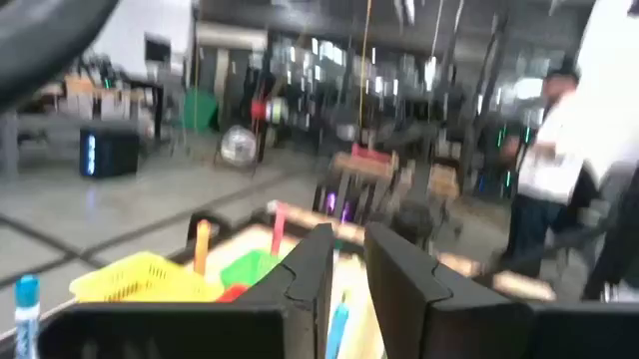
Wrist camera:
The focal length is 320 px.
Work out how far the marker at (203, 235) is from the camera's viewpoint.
Somewhere near 0.482 m.
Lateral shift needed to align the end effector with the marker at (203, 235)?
It's 0.188 m left.
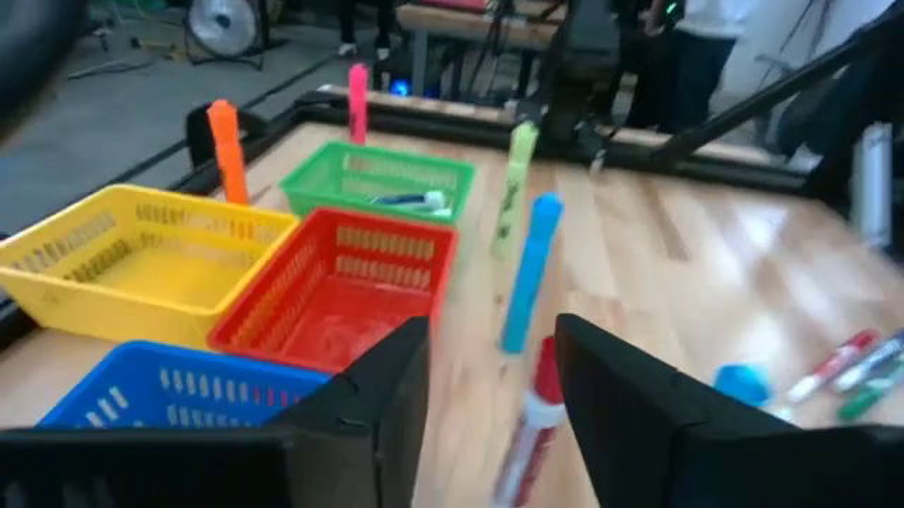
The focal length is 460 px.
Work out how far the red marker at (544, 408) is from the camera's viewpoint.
Somewhere near 0.177 m.
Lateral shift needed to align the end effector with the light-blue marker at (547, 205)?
It's 0.042 m right.
